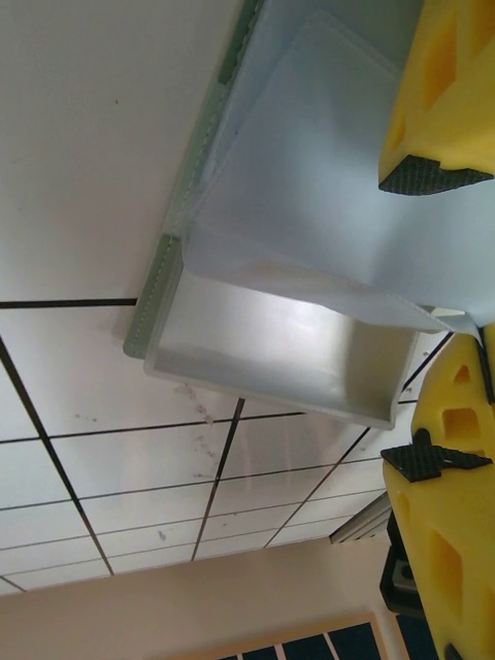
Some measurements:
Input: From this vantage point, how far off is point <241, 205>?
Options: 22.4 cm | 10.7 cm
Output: 10.7 cm
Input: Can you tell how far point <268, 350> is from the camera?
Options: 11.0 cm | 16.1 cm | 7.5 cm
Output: 16.1 cm
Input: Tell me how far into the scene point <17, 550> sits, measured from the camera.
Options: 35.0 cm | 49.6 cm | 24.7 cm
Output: 35.0 cm
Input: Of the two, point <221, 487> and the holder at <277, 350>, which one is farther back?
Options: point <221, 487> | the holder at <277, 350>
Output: point <221, 487>
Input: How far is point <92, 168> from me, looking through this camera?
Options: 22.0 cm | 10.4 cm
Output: 10.4 cm
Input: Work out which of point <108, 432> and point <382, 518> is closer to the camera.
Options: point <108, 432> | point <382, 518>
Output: point <108, 432>
